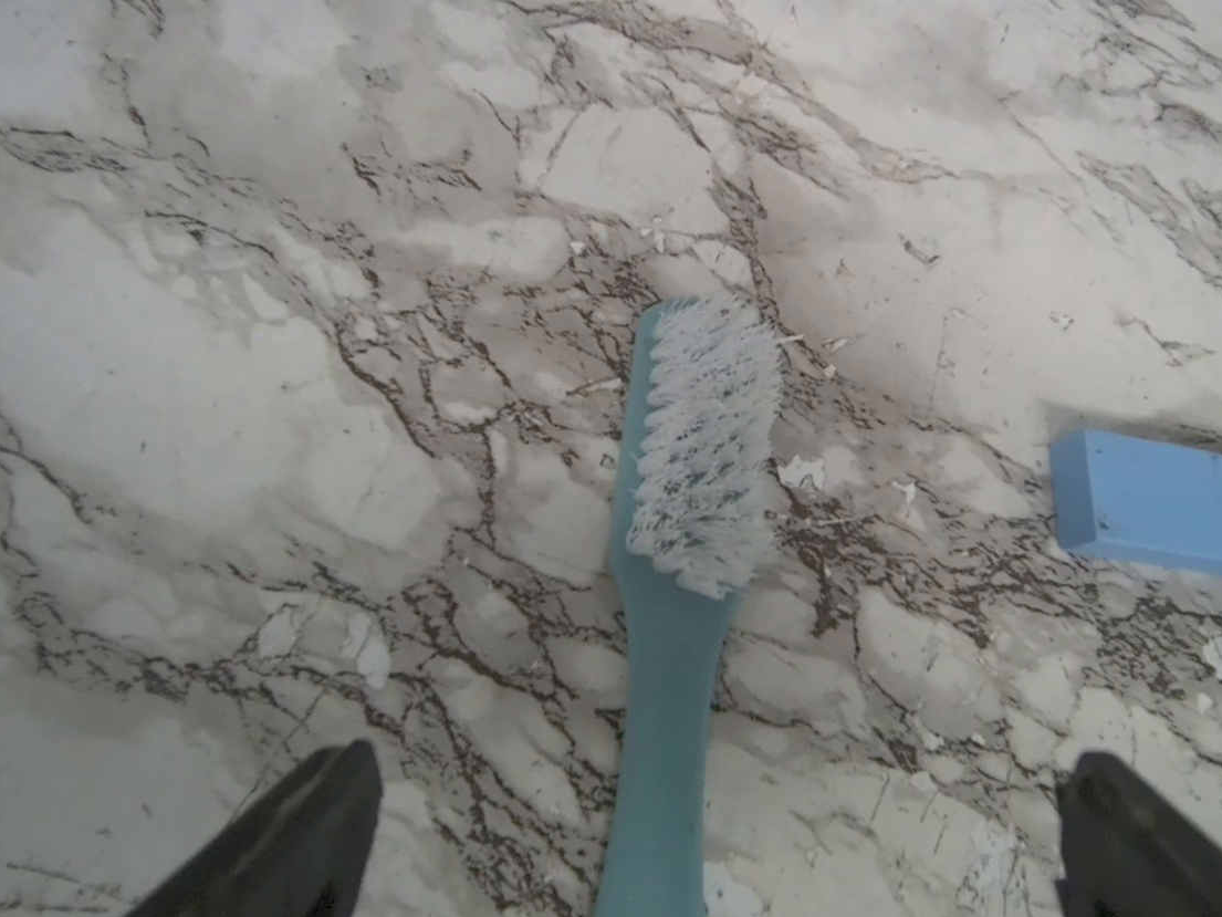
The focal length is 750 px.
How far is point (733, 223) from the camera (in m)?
0.22
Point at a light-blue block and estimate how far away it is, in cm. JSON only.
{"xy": [1165, 503], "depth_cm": 19.7}
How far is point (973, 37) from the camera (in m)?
0.27
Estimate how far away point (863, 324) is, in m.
0.21
